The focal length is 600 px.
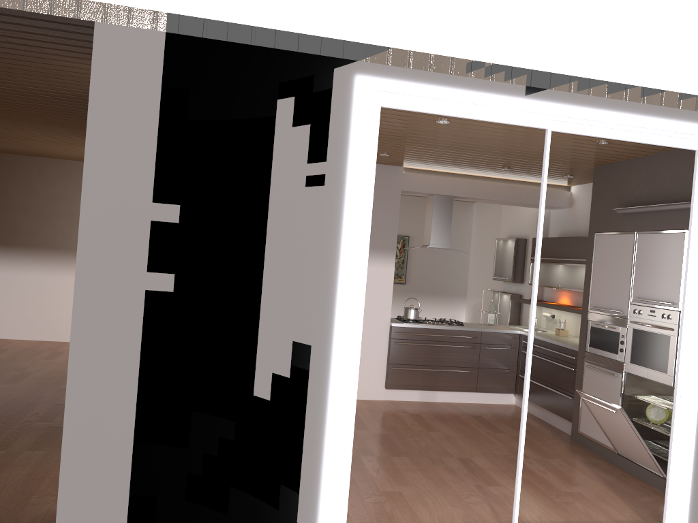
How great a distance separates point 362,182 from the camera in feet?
11.0

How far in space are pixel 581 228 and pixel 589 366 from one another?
2007 millimetres

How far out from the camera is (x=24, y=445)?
15.0 ft

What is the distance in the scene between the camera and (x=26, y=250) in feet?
29.1

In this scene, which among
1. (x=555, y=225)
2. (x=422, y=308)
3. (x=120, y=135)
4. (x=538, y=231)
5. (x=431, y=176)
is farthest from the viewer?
(x=422, y=308)

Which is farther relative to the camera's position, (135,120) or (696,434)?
(696,434)

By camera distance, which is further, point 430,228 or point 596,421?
point 430,228

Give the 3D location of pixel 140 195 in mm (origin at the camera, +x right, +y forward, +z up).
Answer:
(-1068, 3090, 340)

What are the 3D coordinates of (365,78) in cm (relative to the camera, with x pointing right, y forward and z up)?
(9, 331, 100)

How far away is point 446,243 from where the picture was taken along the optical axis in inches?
281

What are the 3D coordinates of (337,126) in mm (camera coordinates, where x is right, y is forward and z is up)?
(-61, 3285, 735)

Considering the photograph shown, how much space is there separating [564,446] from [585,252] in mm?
2046

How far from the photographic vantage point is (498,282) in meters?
8.79

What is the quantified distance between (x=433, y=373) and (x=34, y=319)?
234 inches

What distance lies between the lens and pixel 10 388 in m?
6.16

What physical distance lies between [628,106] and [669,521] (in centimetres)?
261

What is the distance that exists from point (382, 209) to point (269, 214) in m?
3.78

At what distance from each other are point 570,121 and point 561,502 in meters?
2.66

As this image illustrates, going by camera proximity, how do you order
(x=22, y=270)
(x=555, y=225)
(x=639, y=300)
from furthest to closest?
(x=22, y=270) → (x=555, y=225) → (x=639, y=300)

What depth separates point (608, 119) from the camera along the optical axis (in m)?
3.62

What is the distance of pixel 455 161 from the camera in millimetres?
6299

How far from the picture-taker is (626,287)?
534 centimetres

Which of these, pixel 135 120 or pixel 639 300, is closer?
pixel 135 120
